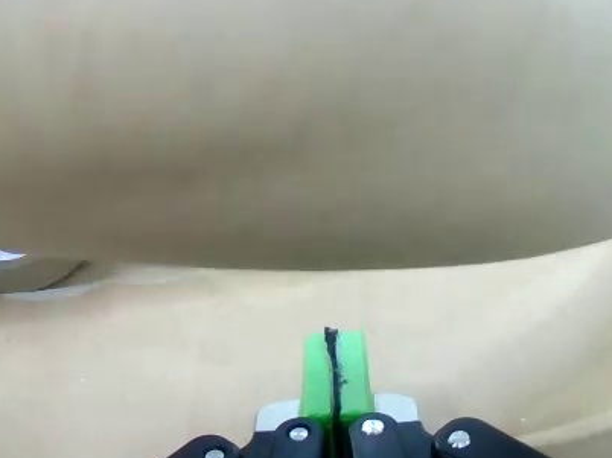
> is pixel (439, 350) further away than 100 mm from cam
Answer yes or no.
Yes.
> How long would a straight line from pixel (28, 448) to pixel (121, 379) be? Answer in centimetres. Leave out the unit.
4.1
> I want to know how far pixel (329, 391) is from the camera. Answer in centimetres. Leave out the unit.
12.0
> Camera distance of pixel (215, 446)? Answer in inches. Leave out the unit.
3.9
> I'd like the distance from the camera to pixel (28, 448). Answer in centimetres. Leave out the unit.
15.4
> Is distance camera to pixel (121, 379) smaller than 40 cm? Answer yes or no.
Yes.
